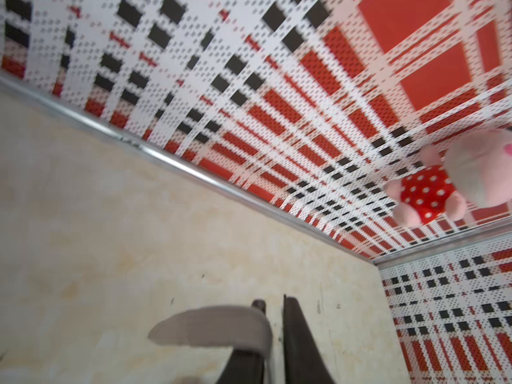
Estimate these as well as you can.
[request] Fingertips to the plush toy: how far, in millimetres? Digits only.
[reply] 356
